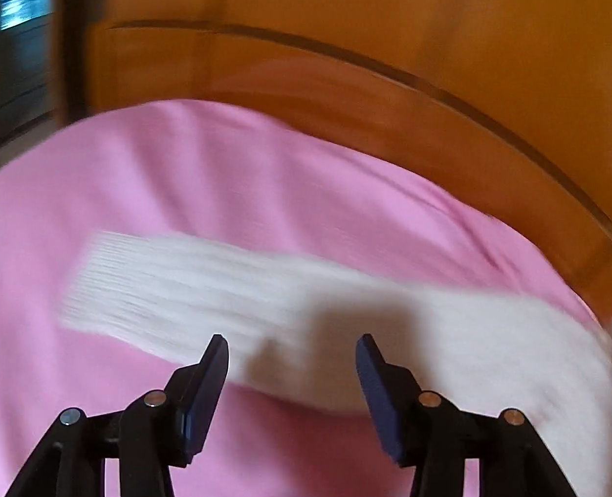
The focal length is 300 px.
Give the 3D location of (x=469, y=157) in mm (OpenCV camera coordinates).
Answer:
(234, -132, 371)

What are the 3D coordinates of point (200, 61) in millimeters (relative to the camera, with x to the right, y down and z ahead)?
(-192, -356, 461)

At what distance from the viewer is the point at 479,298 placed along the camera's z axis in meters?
0.226

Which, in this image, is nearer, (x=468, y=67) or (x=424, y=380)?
(x=424, y=380)

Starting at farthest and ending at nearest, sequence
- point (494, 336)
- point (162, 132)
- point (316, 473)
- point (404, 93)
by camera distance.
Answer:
1. point (404, 93)
2. point (162, 132)
3. point (494, 336)
4. point (316, 473)

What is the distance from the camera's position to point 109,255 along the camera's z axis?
17.3cm

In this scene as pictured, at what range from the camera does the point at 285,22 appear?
363 millimetres

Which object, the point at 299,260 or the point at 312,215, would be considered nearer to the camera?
the point at 299,260

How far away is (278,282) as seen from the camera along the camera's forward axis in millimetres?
202

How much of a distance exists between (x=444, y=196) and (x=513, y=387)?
0.237 meters

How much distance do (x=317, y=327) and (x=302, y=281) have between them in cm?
3.5

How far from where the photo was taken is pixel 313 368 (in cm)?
16.6

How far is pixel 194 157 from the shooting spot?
0.271 meters

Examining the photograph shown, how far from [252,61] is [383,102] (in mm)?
226

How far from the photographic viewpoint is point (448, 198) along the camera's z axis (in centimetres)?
34.1

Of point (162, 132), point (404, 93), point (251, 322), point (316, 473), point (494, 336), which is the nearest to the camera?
point (316, 473)

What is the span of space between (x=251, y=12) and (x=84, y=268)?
446 mm

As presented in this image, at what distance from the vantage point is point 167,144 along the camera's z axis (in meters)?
0.276

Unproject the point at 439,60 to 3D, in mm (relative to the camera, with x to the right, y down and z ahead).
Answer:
(178, -250, 312)

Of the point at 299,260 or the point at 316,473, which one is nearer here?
the point at 316,473

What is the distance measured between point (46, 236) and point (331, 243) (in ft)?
0.752

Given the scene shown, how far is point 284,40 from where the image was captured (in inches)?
15.12

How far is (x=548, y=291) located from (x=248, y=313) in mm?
336
